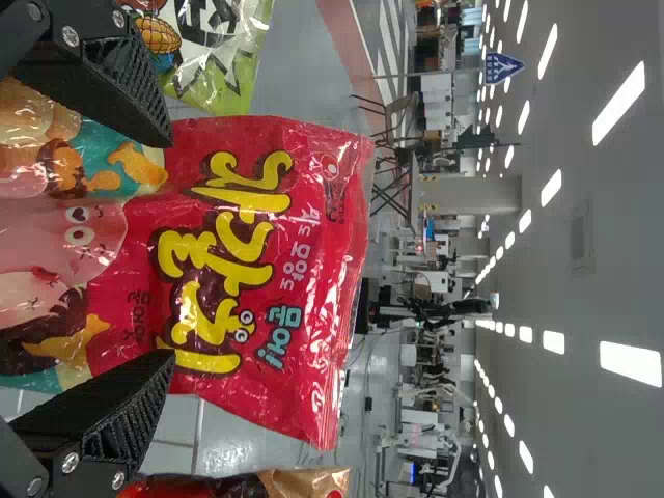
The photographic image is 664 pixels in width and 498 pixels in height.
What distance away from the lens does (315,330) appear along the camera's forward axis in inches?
7.54

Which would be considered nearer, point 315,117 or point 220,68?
point 220,68

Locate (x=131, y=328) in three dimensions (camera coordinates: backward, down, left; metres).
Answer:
(-0.183, 0.037, 0.092)

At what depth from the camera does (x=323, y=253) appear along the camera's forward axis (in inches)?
7.63

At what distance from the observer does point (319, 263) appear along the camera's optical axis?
19.2 centimetres

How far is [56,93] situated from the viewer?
118mm

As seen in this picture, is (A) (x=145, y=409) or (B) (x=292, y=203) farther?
(B) (x=292, y=203)

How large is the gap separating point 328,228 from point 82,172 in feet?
0.372

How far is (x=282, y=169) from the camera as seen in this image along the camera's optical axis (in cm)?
20.0

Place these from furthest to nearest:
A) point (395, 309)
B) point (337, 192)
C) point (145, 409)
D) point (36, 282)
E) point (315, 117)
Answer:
point (395, 309) > point (315, 117) > point (337, 192) > point (36, 282) > point (145, 409)

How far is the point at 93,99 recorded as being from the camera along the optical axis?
123 millimetres

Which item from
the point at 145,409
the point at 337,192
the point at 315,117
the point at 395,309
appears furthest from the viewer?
the point at 395,309

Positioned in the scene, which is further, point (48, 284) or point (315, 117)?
point (315, 117)

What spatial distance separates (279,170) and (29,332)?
128 mm

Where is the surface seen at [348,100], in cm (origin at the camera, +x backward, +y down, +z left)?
(-389.2, -140.0, -10.9)

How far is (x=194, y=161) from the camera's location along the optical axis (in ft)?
0.667

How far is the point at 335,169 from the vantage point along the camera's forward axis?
212mm

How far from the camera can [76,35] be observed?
0.320 ft

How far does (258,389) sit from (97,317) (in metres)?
0.078

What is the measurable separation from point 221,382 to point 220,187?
0.090 meters

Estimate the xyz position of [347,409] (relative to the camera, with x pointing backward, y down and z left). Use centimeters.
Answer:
(-436.1, 174.4, -11.1)

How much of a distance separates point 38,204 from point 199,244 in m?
0.070

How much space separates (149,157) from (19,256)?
69 millimetres
